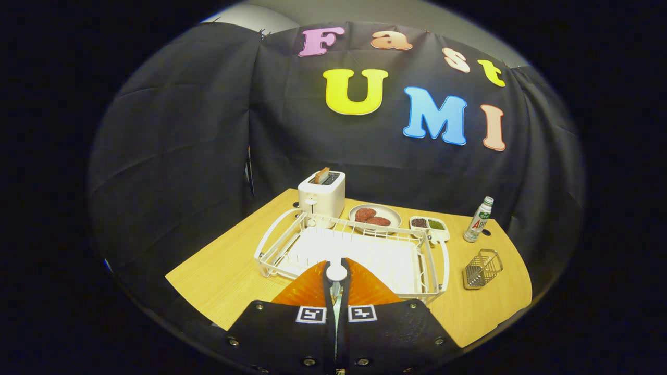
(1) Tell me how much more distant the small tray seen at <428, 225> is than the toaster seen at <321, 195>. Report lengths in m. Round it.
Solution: 0.10 metres
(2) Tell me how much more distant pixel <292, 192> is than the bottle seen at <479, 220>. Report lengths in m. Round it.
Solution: 0.40 metres
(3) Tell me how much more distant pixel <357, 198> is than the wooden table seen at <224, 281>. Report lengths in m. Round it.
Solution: 0.59 metres
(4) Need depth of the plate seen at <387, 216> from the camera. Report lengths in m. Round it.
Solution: 0.66 metres
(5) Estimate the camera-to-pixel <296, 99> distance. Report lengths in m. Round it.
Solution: 0.73 metres
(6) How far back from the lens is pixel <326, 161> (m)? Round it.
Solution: 0.84 metres
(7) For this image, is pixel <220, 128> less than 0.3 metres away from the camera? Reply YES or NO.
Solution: NO
